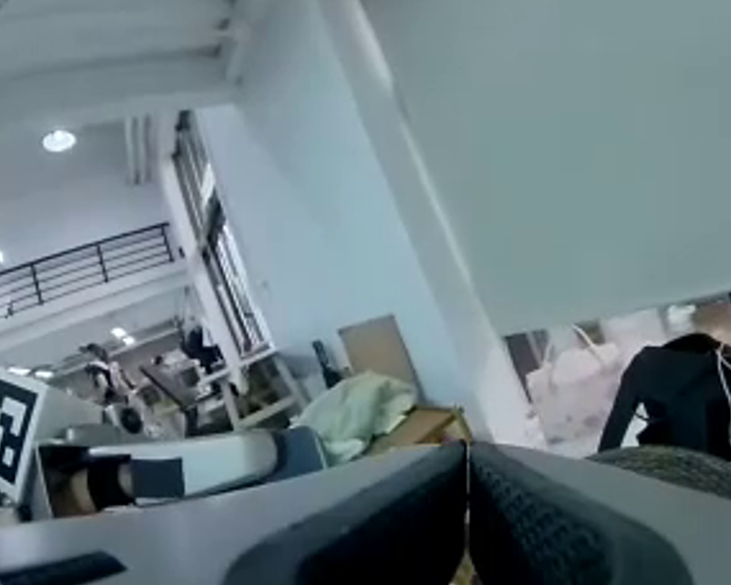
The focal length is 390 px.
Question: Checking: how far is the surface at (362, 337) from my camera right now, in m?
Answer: It's roughly 1.985 meters from the lens.

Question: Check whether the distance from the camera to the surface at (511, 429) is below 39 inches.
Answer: nope

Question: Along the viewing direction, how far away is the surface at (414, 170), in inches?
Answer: 57.1 inches from the camera.

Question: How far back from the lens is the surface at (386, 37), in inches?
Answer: It's roughly 55.8 inches from the lens.

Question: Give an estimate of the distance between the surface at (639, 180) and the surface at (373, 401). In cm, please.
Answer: They're about 107.9 centimeters apart.

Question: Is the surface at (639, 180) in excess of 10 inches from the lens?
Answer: yep

